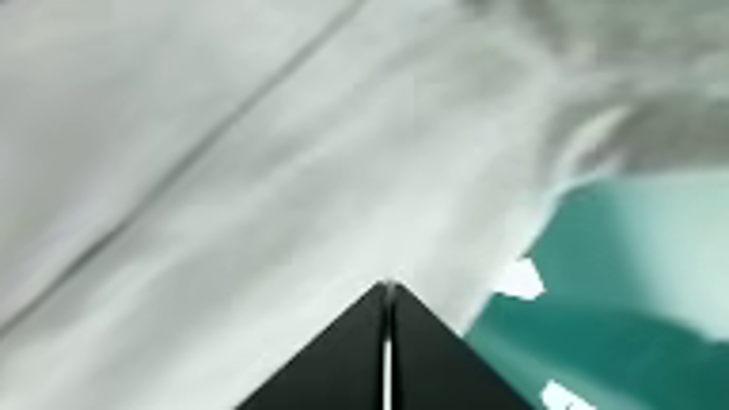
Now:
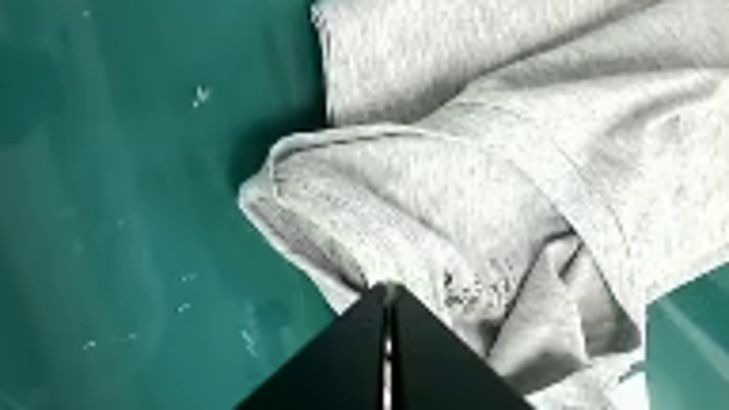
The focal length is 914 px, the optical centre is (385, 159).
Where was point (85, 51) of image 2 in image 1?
out of view
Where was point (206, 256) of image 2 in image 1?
out of view
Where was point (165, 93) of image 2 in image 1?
out of view
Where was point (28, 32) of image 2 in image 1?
out of view
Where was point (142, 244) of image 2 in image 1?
out of view
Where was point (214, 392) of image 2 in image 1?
out of view
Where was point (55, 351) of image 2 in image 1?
out of view
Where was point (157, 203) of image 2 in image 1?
out of view
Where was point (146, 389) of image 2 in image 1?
out of view
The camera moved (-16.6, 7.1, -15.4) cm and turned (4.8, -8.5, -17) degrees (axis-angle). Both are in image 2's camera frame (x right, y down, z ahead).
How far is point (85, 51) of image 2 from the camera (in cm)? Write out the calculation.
In image 1: out of view, so can't triangulate
Depth ~ 29.4 cm
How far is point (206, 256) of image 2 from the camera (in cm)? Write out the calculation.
In image 1: out of view, so can't triangulate
Depth ~ 33.0 cm
